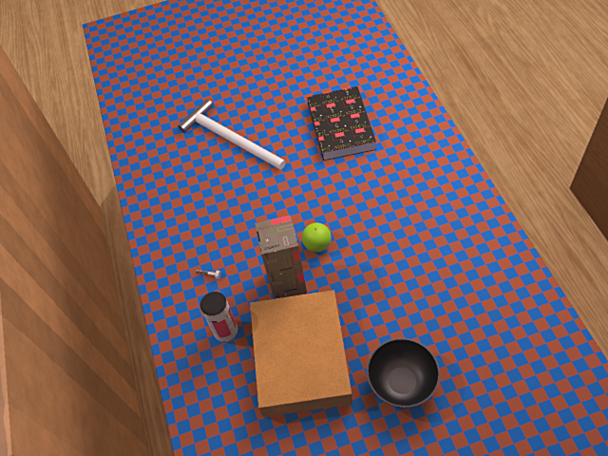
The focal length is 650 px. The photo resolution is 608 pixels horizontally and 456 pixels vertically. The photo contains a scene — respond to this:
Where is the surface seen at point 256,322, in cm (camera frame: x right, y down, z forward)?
(-9.6, 19.3, 131.8)

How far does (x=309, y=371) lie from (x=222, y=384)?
7.52 inches

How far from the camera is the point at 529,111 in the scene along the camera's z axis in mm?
2781

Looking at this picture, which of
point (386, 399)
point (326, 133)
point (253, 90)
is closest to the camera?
point (386, 399)

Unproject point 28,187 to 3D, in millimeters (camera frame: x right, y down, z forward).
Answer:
(-758, -111, 1772)

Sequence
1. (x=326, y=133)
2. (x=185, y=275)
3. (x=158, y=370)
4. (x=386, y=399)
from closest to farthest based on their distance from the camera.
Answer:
(x=386, y=399)
(x=158, y=370)
(x=185, y=275)
(x=326, y=133)

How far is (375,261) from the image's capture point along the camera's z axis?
1.439 m

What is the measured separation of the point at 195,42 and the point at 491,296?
1132 millimetres

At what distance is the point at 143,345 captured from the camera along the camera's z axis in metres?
2.338

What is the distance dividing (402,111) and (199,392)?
87.2 centimetres

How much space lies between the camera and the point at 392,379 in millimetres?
1283

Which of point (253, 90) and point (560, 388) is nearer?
point (560, 388)

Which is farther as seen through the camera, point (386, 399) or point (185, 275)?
point (185, 275)

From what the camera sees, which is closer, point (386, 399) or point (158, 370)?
point (386, 399)

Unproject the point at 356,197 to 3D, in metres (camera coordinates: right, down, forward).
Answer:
(0.126, -0.074, 1.541)

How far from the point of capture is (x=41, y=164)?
6.522ft

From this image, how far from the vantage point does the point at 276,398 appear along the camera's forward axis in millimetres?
1227

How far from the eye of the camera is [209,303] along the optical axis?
1.267 metres

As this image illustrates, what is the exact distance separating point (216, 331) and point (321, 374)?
0.777ft

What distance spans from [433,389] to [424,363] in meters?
0.066

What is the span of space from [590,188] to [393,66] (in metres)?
1.070

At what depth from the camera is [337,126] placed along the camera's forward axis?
5.338 ft

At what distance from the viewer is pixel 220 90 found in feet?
5.841
